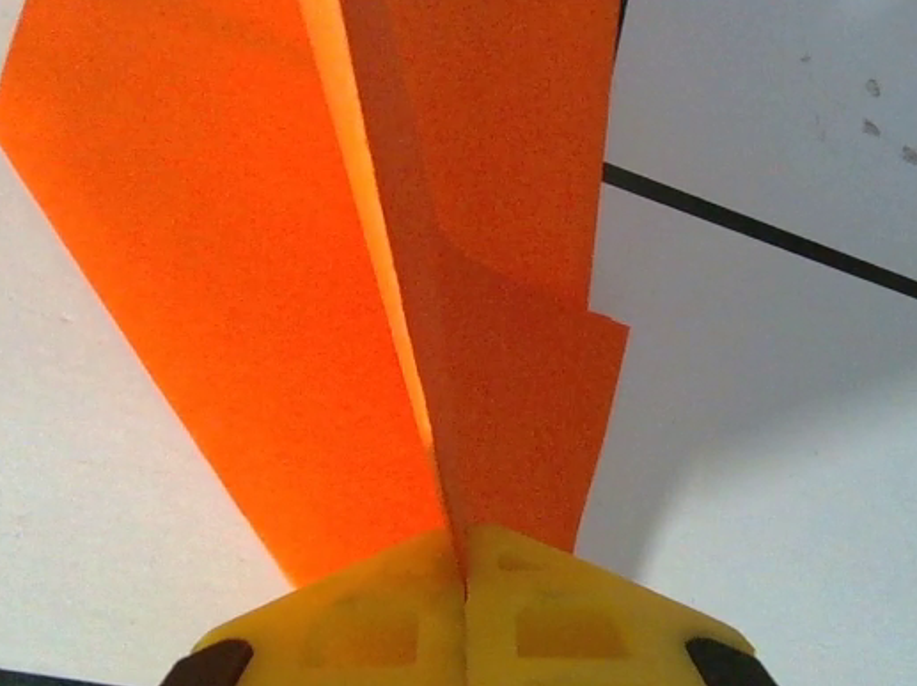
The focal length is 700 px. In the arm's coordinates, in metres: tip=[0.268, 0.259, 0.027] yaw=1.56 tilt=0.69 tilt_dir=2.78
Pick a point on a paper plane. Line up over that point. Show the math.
Paper plane: at (327, 197)
Spot straight below the gripper: (430, 548)
Error right in the image ≈ -0.018 m
Error up in the image ≈ 0.055 m
Image right, in the arm's axes = (cos(yaw), sin(yaw)) = (cos(1.56), sin(1.56)) = (0.011, 1.000)
Image up, in the arm's axes = (-sin(yaw), cos(yaw)) = (-1.000, 0.011)
Move = error right · image right + error up · image up = -0.018 · (0.011, 1.000) + 0.055 · (-1.000, 0.011) = (-0.055, -0.017) m
New position = tip + move = (0.268, 0.259) + (-0.055, -0.017) = (0.213, 0.242) m
Distance to move = √((-0.055)² + (-0.017)²) = 0.058 m
Lined up already (within 0.02 m)? 0.058 ≥ 0.02, so no
